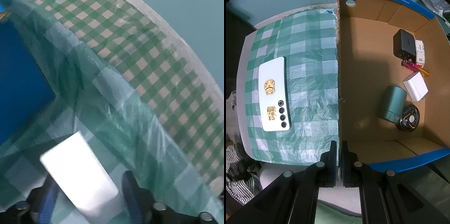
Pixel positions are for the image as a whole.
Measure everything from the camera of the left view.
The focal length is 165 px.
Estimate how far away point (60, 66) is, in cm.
13.7
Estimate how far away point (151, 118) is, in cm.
14.5
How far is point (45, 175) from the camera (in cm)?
14.0
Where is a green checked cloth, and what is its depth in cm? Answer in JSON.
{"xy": [124, 49], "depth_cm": 46.3}
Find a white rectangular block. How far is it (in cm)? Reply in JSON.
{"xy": [80, 177], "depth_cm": 9.5}
